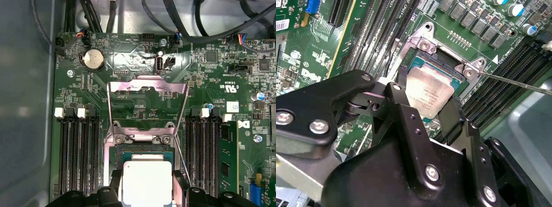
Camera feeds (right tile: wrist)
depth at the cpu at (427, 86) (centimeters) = 14.4
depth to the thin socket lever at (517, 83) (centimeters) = 11.0
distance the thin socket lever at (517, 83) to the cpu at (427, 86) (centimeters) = 6.6
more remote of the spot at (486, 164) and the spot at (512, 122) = spot at (512, 122)
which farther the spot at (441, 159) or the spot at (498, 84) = spot at (498, 84)
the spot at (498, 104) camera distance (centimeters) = 17.2
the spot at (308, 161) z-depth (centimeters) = 5.9
